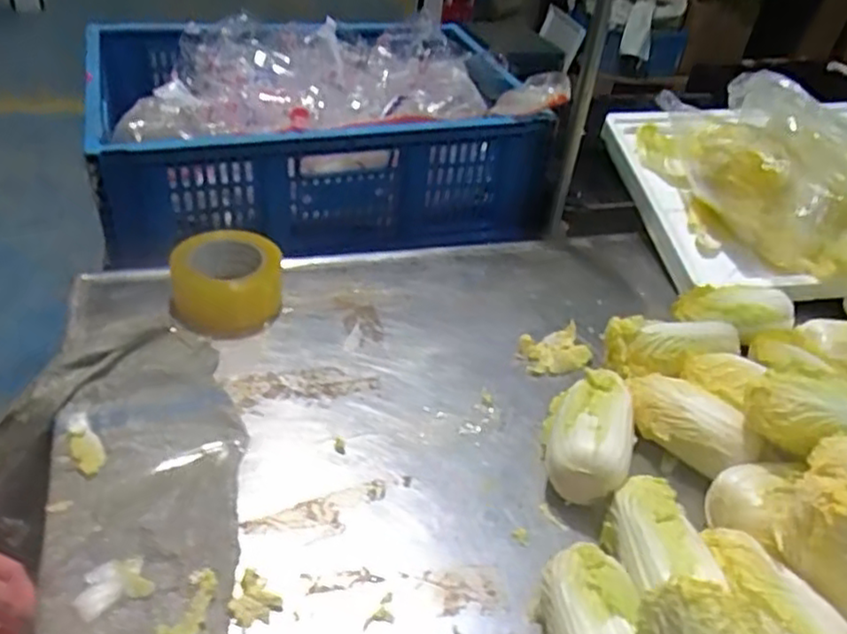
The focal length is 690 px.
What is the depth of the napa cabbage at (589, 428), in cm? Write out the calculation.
Opposite edges: (589, 368), (589, 504)
Real size: about 12.9 cm
Apparent size = 504 - 368 = 136 px
Depth = focal length * real size / apparent size = 690 * 12.9 / 136 = 65.4 cm
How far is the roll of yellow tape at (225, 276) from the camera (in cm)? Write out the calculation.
Opposite edges: (170, 283), (281, 283)
Real size: about 12.6 cm
Apparent size = 281 - 170 = 111 px
Depth = focal length * real size / apparent size = 690 * 12.6 / 111 = 78.3 cm
